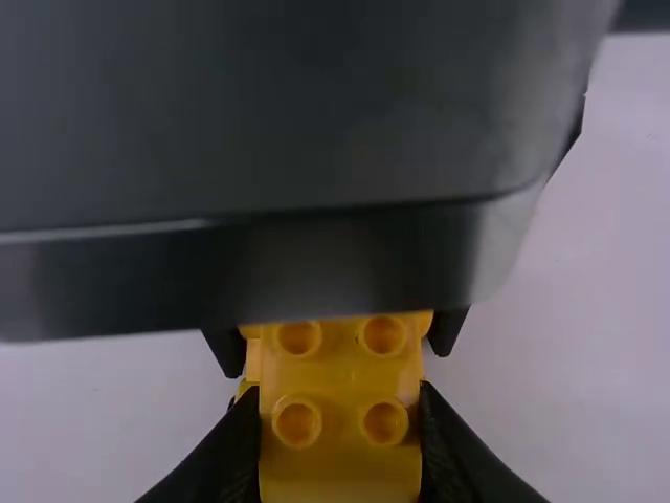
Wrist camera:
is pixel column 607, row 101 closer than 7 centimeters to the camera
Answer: No.
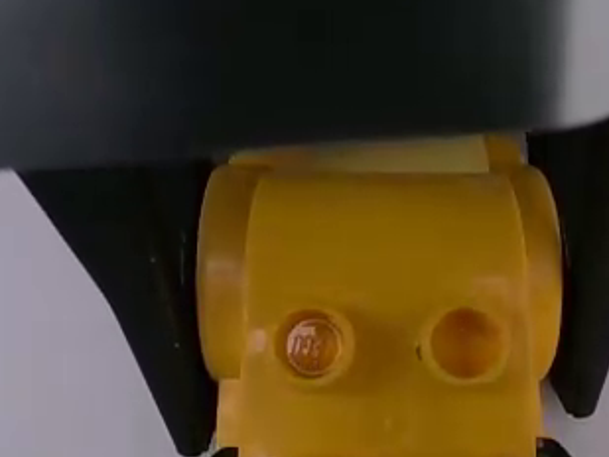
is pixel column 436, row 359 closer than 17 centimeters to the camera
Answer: Yes.
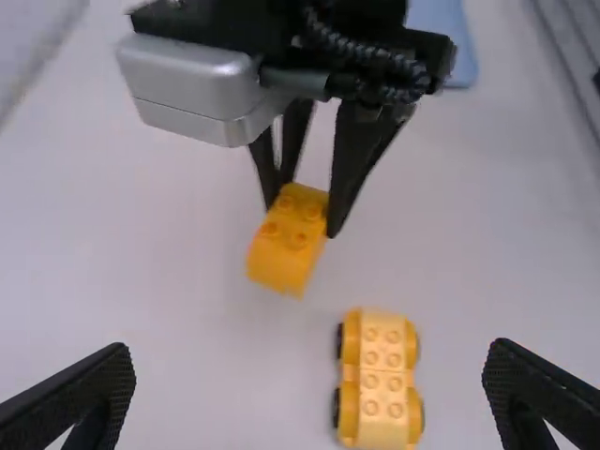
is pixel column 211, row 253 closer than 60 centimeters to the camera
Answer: Yes.
